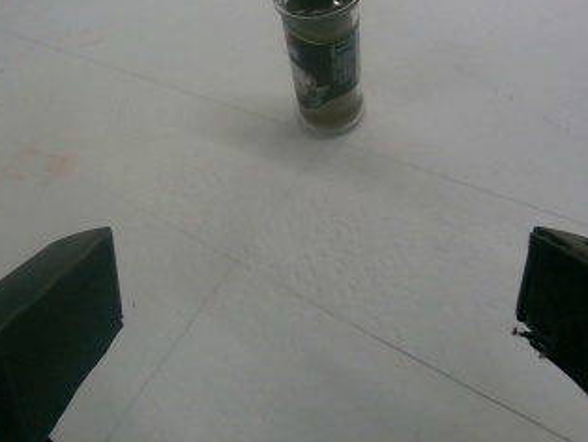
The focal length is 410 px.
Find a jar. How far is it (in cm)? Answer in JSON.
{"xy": [317, 14], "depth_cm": 17.9}
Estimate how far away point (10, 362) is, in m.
0.06
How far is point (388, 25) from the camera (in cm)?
29.1
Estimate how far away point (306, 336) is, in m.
0.18
